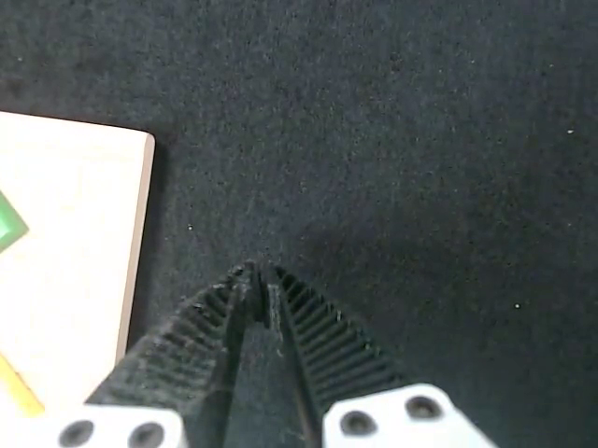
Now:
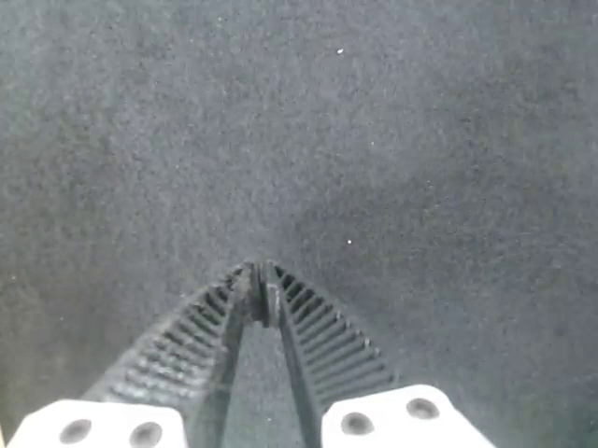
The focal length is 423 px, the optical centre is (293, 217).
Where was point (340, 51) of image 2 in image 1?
[571, 134]
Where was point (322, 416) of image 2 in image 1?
on the gripper
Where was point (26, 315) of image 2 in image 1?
[182, 265]
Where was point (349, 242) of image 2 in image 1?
[515, 308]
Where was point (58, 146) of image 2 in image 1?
[277, 118]
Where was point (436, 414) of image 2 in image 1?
on the gripper
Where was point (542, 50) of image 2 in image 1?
out of view
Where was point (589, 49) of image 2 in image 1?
out of view
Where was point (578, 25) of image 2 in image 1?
out of view
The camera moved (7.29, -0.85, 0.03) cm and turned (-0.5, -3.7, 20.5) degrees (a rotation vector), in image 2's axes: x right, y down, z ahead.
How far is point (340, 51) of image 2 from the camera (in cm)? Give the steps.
Match in image 1: (571, 134)
Lens distortion: small
With the camera's turn undone = (571, 134) rotated by (0.5, 3.7, -20.5) degrees = (562, 25)
Shift in x = 562 - 340 = 222 px
Pixels from centre = 562 - 293 = 269 px
Depth = (focal length · move right - pixels from centre · move ahead) / shift = (423 · 7.29 - 269 · 0.03) / 222 = (3083.67 - 8.07) / 222 = 3075.6 / 222 = 13.9 cm
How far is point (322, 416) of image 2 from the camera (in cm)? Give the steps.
Match in image 1: it moves with the camera, so can't triangulate
Estimated depth ≈ 7.6 cm
